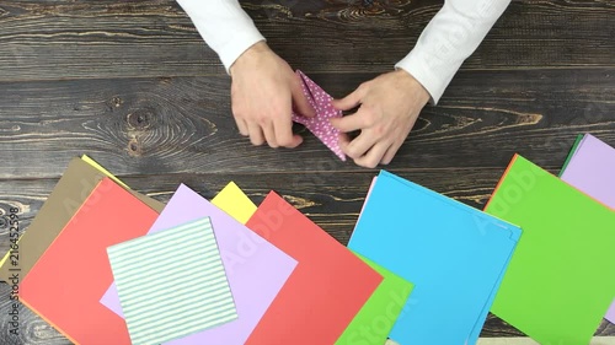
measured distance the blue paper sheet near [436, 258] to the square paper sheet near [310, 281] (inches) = 7.1
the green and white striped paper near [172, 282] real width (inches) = 6.0
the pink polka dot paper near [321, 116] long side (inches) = 5.6
